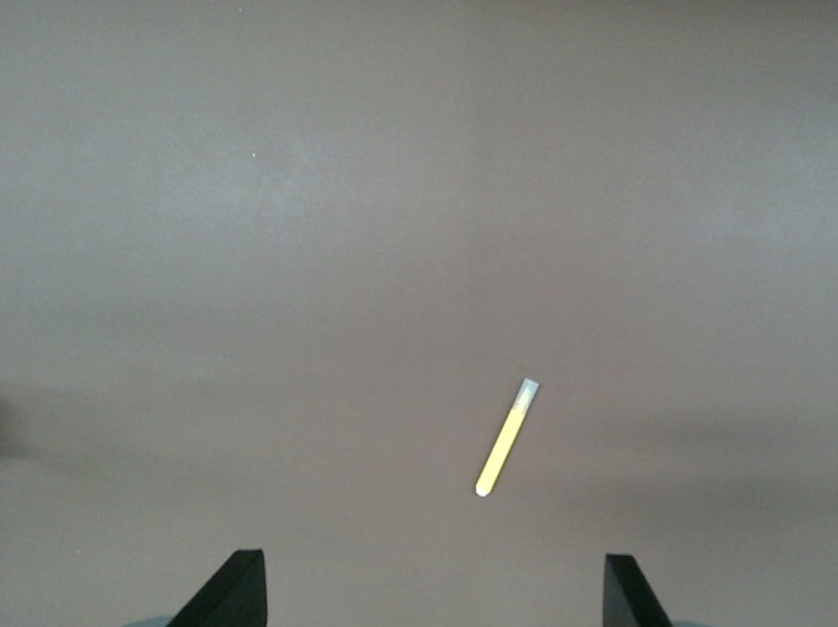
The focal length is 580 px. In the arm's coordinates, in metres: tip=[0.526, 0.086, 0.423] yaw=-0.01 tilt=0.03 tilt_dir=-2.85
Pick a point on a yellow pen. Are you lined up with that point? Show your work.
Yellow pen: pixel (506, 438)
Spot straight below the gripper: (474, 364)
Offset right in the image ≈ 0.033 m
Offset up in the image ≈ -0.077 m
Image right, in the arm's axes = (cos(yaw), sin(yaw)) = (cos(-0.01), sin(-0.01)) = (1.000, -0.010)
Image up, in the arm's axes = (-sin(yaw), cos(yaw)) = (0.010, 1.000)
Move = offset right × image right + offset up × image up = 0.033 × (1.000, -0.010) + (-0.077) × (0.010, 1.000) = (0.032, -0.077) m
Goal = tip + move = (0.526, 0.086) + (0.032, -0.077) = (0.558, 0.009) m
Distance to move = √(0.032² + (-0.077)²) = 0.083 m
Lined up (within 0.02 m)? 0.083 ≥ 0.02, so no
